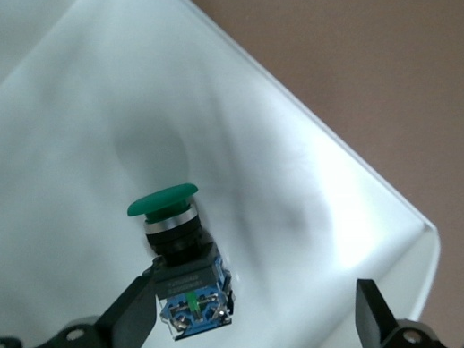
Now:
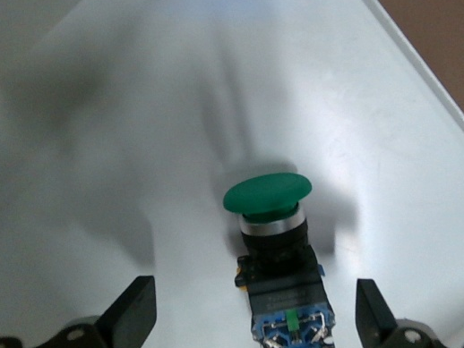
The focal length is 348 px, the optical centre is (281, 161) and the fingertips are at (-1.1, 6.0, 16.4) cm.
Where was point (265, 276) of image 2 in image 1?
[166, 266]
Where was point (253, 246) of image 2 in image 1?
[153, 242]
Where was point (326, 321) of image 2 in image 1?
[221, 300]
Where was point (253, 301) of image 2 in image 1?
[157, 287]
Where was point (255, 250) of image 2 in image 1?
[154, 246]
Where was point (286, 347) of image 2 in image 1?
[191, 326]
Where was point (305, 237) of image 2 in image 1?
[198, 230]
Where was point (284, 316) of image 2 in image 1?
[184, 298]
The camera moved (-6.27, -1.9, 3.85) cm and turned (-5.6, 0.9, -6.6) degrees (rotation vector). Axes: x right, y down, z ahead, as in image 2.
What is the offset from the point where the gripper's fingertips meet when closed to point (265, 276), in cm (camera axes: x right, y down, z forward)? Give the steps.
Same point in image 1: (166, 266)
Lens distortion: small
Without the rotation = (166, 266) rotated by (5.6, -0.9, 6.6) degrees = (153, 217)
Disparity in x = 153 - 265 = -112 px
Pixels from centre = 153 - 281 = -128 px
Depth = (focal length · move right - pixels from centre · move ahead) / disparity = (348 · (-6.27) - (-128) · 3.85) / (-112) = (-2181.96 - (-492.8)) / (-112) = -1689.16 / (-112) = 15.1 cm
Right of the camera = (x - centre x) · depth / focal length = (265 - 281) · 15.1 / 348 = -0.7 cm
Down from the camera = (y - centre y) · depth / focal length = (276 - 161) · 15.1 / 348 = 5.0 cm
From the fingertips = (right, down, depth) - fingertips = (-0.7, 5.0, 15.1) - (-1.1, 6.0, 16.4) = (0.4, -1.0, -1.3) cm
Would the fingertips close on that exact spot? maybe
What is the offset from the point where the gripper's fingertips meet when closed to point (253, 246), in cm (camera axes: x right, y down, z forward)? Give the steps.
Same point in image 1: (153, 242)
Lens distortion: small
Without the rotation = (153, 242) rotated by (5.6, -0.9, 6.6) degrees = (142, 192)
Disparity in x = 142 - 253 = -111 px
Pixels from centre = 142 - 281 = -139 px
Depth = (focal length · move right - pixels from centre · move ahead) / disparity = (348 · (-6.27) - (-139) · 3.85) / (-111) = (-2181.96 - (-535.15)) / (-111) = -1646.81 / (-111) = 14.8 cm
Right of the camera = (x - centre x) · depth / focal length = (253 - 281) · 14.8 / 348 = -1.2 cm
Down from the camera = (y - centre y) · depth / focal length = (246 - 161) · 14.8 / 348 = 3.6 cm
From the fingertips = (right, down, depth) - fingertips = (-1.2, 3.6, 14.8) - (-1.1, 6.0, 16.4) = (-0.1, -2.4, -1.6) cm
Would the fingertips close on that exact spot? no
